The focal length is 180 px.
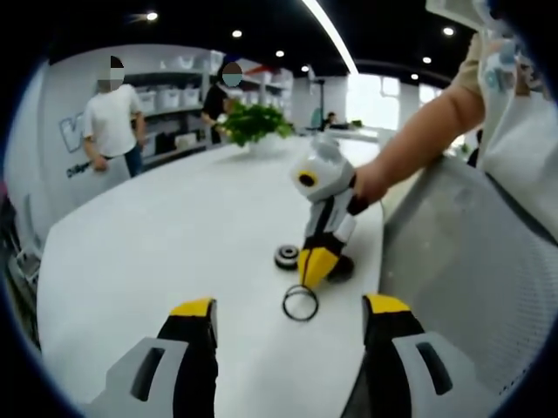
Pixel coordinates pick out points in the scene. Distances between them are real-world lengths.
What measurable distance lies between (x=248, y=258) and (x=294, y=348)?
0.16 meters

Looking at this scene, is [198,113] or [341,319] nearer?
[341,319]

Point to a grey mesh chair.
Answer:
(462, 261)

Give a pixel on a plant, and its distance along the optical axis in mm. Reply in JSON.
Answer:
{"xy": [253, 121], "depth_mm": 788}

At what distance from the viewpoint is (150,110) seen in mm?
1412

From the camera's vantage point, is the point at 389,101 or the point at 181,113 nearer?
the point at 181,113

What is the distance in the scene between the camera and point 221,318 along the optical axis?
188 millimetres

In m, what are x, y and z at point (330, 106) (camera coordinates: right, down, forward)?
(1.137, -2.704, 4.008)

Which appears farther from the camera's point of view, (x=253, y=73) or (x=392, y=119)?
(x=392, y=119)

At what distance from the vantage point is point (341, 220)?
0.693 ft

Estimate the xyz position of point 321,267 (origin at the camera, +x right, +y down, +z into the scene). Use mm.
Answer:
(40, 61, 202)

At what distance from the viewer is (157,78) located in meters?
1.40

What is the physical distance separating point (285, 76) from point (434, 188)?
180.84 inches

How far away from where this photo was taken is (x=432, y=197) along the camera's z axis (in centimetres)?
25.2

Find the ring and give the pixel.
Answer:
(300,303)

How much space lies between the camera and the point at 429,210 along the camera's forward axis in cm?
25.4

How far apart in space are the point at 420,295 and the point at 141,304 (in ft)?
1.30

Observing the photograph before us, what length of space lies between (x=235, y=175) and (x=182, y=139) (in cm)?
201.4

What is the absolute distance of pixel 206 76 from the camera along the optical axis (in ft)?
5.91

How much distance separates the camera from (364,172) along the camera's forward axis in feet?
0.88
